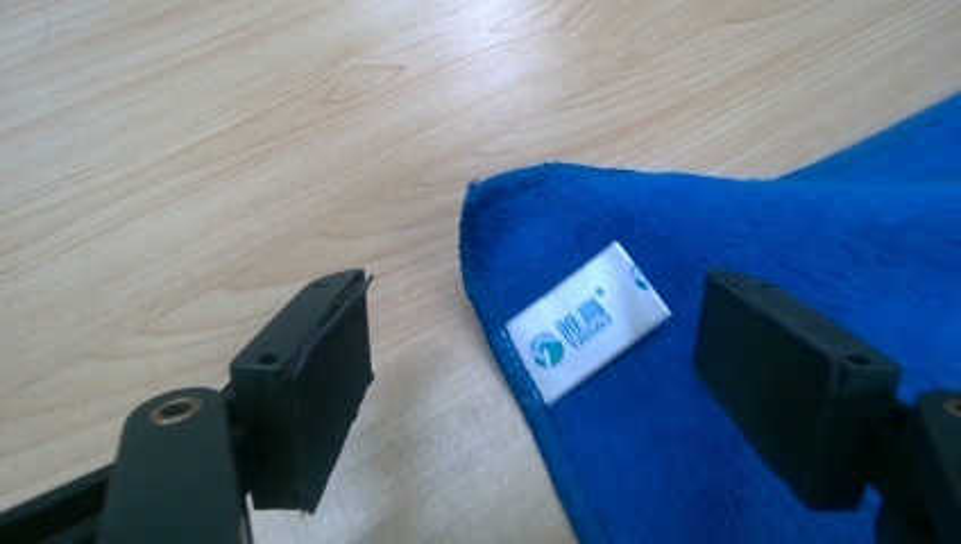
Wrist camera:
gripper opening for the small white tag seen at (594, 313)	2.4 centimeters
